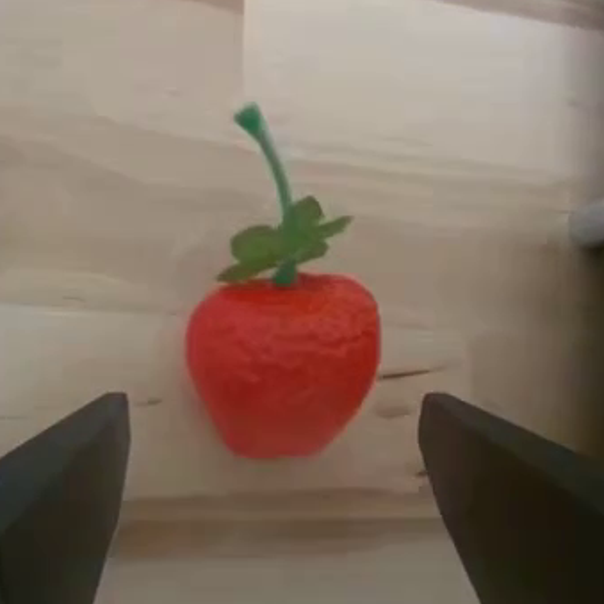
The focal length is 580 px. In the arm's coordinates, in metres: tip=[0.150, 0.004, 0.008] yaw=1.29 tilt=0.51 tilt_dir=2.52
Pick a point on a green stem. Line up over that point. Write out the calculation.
Green stem: pixel (287, 269)
Spot straight below the gripper: (284, 407)
Gap right in the picture ≈ 0.001 m
Gap up in the picture ≈ 0.026 m
Picture right, in the arm's axes = (cos(yaw), sin(yaw)) = (cos(1.29), sin(1.29)) = (0.277, 0.961)
Picture up, in the arm's axes = (-sin(yaw), cos(yaw)) = (-0.961, 0.277)
Move = gap right · picture right + gap up · picture up = 0.001 · (0.277, 0.961) + 0.026 · (-0.961, 0.277) = (-0.025, 0.008) m
New position = tip + move = (0.150, 0.004) + (-0.025, 0.008) = (0.125, 0.012) m
Length of the move = √((-0.025)² + 0.008²) = 0.026 m
Lined up to begin with (within 0.02 m)? 0.026 ≥ 0.02, so no
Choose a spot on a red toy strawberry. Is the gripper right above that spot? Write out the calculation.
Red toy strawberry: pixel (282, 334)
Spot straight below the gripper: (284, 407)
Gap right in the picture ≈ -0.002 m
Gap up in the picture ≈ 0.013 m
Picture right, in the arm's axes = (cos(yaw), sin(yaw)) = (cos(1.29), sin(1.29)) = (0.277, 0.961)
Picture up, in the arm's axes = (-sin(yaw), cos(yaw)) = (-0.961, 0.277)
Move = gap right · picture right + gap up · picture up = -0.002 · (0.277, 0.961) + 0.013 · (-0.961, 0.277) = (-0.013, 0.002) m
New position = tip + move = (0.150, 0.004) + (-0.013, 0.002) = (0.137, 0.006) m
Length of the move = √((-0.013)² + 0.002²) = 0.013 m
Lined up (within 0.02 m)? 0.013 < 0.02, so yes
